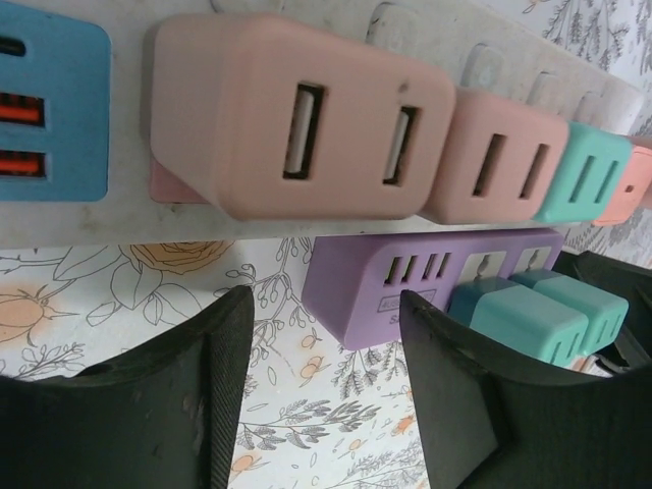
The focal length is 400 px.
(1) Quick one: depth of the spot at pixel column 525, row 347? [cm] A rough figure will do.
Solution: About 16 cm.
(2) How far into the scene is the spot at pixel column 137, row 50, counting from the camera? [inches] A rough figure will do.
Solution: About 3 in.
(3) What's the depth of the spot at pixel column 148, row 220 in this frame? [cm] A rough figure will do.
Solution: About 9 cm.
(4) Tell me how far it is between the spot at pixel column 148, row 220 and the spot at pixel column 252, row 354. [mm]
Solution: About 98 mm.
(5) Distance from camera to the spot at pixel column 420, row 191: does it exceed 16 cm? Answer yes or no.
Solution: No.
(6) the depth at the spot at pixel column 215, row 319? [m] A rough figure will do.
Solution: About 0.11 m.
